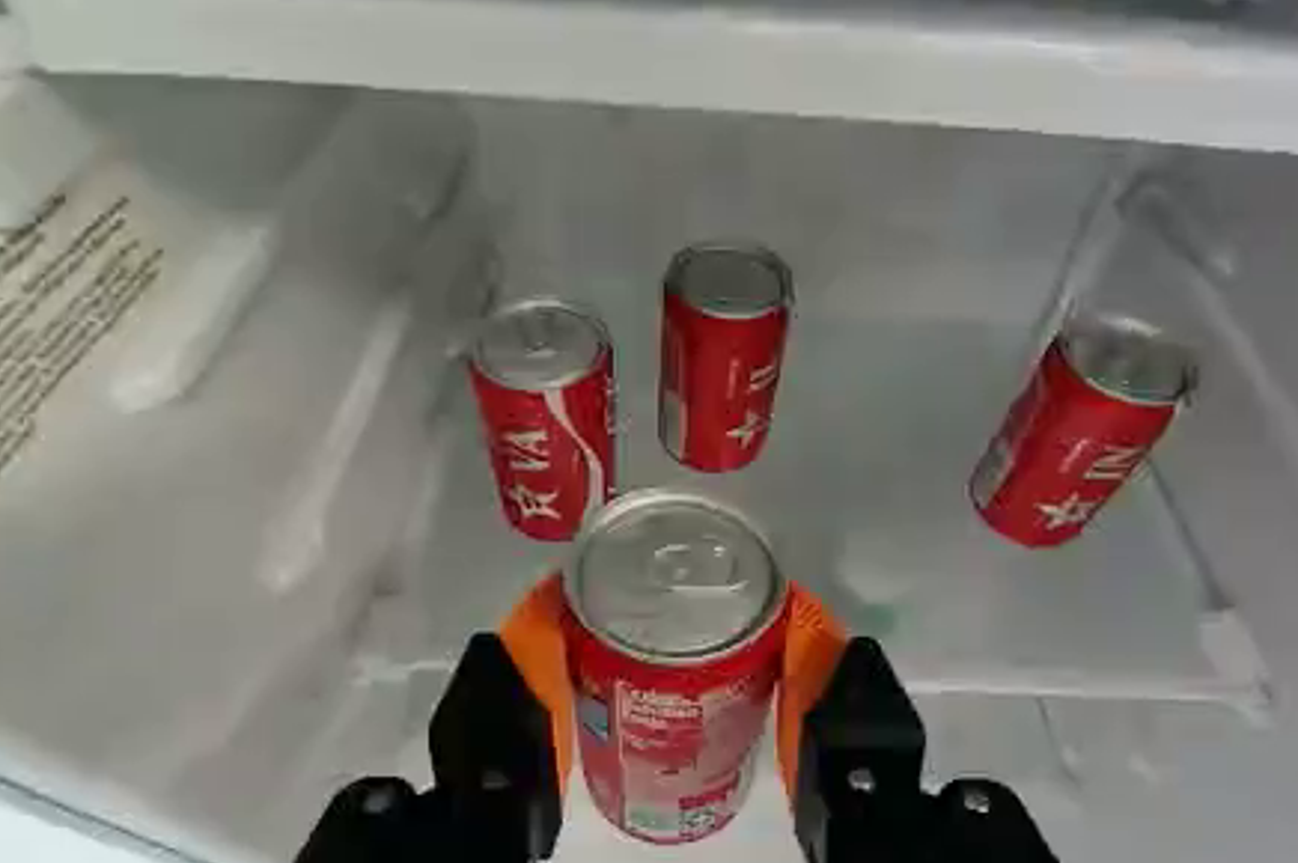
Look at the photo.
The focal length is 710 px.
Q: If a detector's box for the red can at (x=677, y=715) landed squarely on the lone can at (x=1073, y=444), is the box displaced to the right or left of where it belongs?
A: right
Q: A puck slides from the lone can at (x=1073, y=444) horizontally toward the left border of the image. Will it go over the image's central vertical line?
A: yes
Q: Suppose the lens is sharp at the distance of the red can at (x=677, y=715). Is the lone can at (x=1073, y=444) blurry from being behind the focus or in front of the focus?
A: behind the focus
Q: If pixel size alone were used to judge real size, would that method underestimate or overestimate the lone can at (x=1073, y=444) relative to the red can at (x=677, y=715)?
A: underestimate
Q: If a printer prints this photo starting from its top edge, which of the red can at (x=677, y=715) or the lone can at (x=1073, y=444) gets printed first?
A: the lone can
